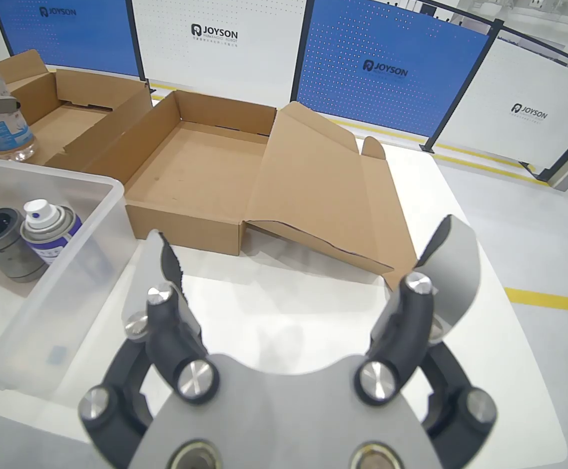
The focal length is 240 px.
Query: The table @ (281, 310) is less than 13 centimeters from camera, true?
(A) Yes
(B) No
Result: (B)
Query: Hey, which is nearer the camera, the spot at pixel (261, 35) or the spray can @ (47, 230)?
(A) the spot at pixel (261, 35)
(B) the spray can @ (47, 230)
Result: (B)
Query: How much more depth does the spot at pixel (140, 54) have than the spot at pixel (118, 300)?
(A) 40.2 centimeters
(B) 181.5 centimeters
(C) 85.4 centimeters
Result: (B)
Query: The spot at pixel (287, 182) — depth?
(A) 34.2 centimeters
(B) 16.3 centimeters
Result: (A)
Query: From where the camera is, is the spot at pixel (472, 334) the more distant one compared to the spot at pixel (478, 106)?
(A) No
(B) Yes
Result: (A)
